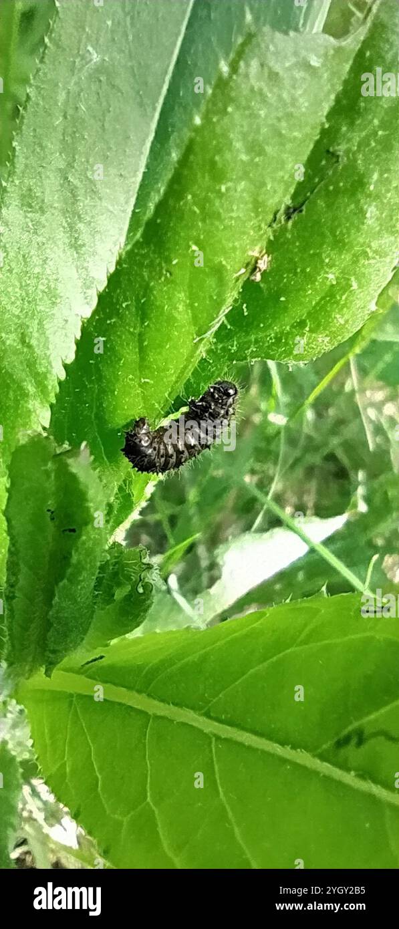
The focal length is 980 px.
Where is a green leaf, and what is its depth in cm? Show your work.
Position in the image: (199, 219)
Edges: (76, 442), (311, 37)
Size in the image = √((311 - 76)² + (442 - 37)²) = 468 px
Physical size ≈ 4.2 cm
Depth = focal length · physical size / size in the image = 980 · 4.2 / 468 = 8.8 cm
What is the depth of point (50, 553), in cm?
7.9
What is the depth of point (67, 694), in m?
0.091
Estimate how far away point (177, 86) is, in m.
0.095
